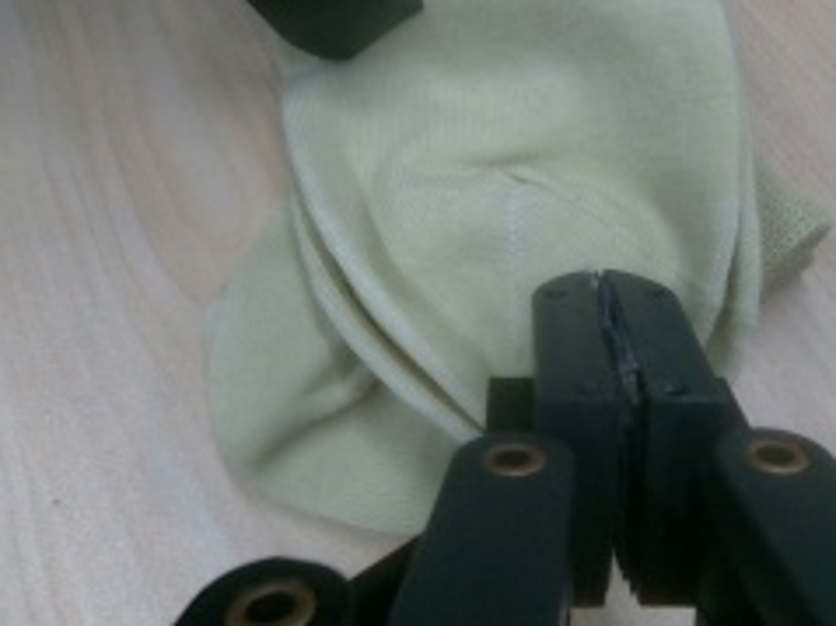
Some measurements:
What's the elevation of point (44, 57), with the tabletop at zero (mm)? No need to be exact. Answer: 0
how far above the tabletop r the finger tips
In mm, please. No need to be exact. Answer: 17
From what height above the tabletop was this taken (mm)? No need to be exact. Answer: 123
